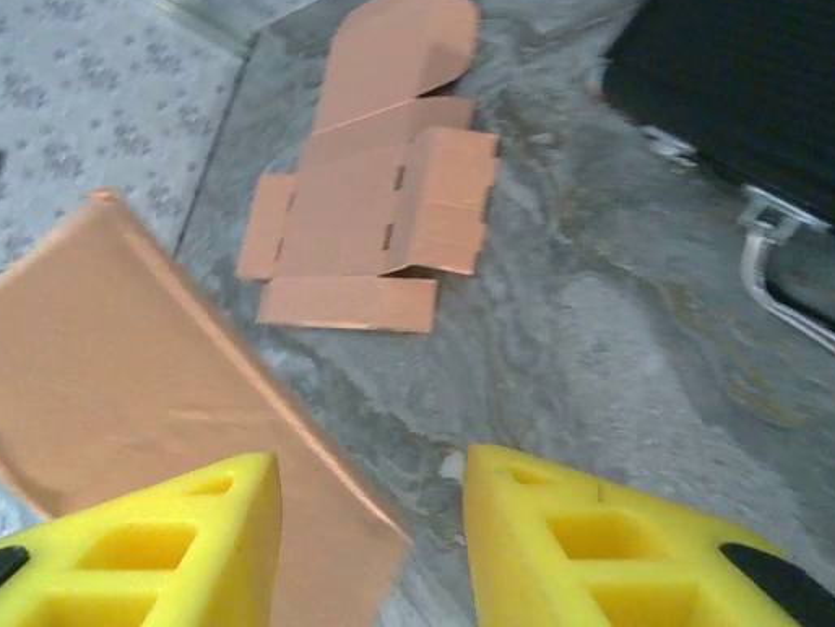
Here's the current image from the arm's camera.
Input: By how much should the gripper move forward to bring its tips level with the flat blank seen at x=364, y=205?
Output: approximately 14.9 inches
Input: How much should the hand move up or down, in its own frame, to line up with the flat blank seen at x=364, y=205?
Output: 4.4 inches down
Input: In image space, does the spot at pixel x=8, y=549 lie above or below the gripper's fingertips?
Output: below
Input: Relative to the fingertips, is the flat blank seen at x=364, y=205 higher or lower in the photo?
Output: higher
